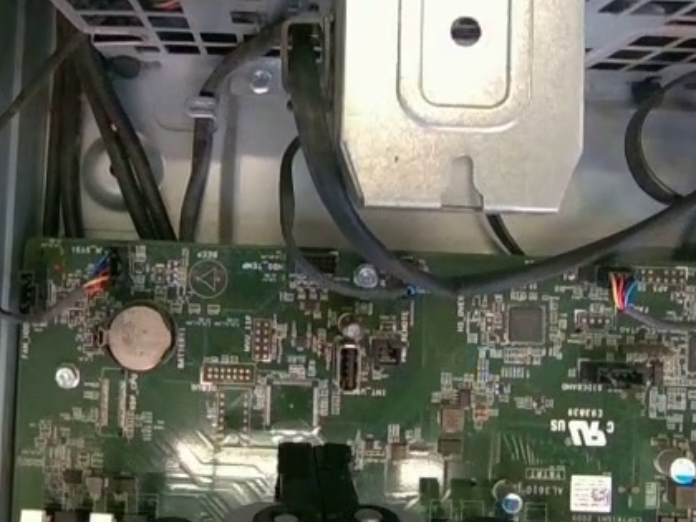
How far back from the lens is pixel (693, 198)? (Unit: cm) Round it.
20 centimeters
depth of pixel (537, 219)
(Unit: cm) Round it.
23 centimeters
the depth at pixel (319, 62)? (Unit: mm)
148 millimeters
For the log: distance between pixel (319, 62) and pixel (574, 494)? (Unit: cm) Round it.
16 centimeters
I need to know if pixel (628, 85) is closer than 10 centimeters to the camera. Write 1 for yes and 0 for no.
0
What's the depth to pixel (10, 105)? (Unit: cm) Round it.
18 centimeters
